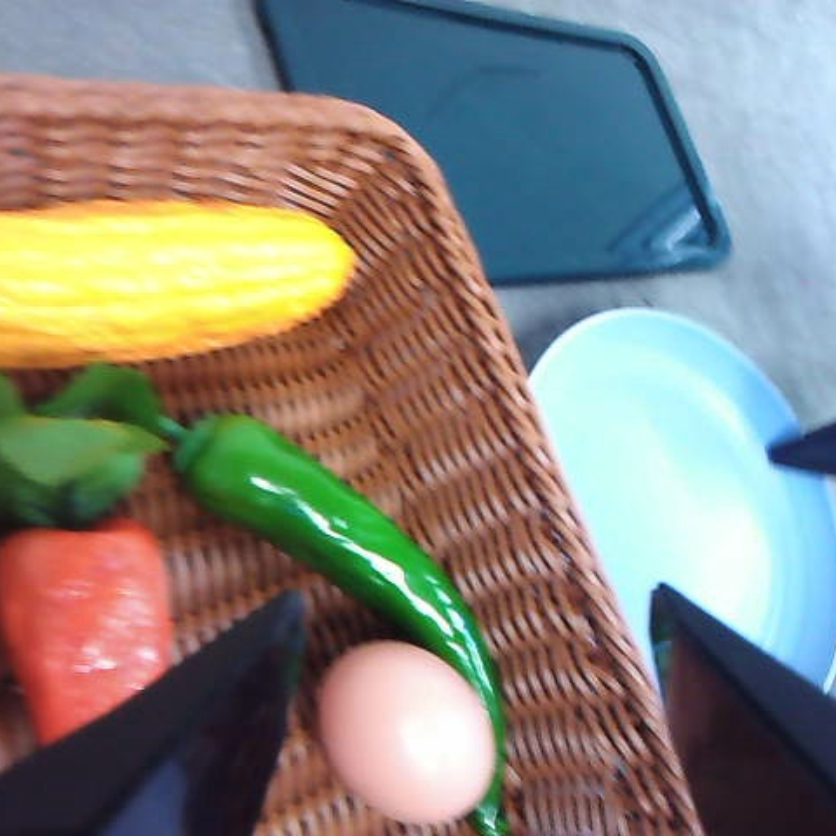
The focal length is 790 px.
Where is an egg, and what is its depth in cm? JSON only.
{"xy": [408, 728], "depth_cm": 22.4}
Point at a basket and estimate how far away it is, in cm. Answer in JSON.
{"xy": [483, 438], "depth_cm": 27.8}
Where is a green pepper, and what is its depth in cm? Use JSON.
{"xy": [345, 542], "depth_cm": 24.3}
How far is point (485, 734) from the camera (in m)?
0.241
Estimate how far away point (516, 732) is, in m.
0.277
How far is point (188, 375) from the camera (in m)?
0.268
